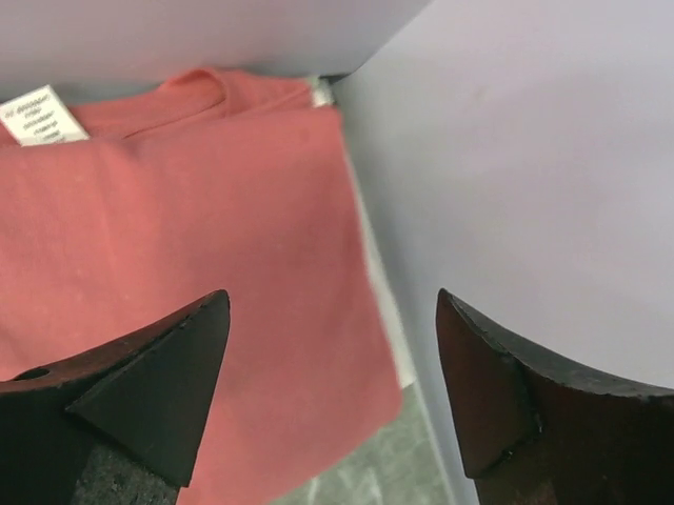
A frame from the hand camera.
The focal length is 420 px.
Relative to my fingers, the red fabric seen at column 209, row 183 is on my left.
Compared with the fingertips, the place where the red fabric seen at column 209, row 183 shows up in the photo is higher.
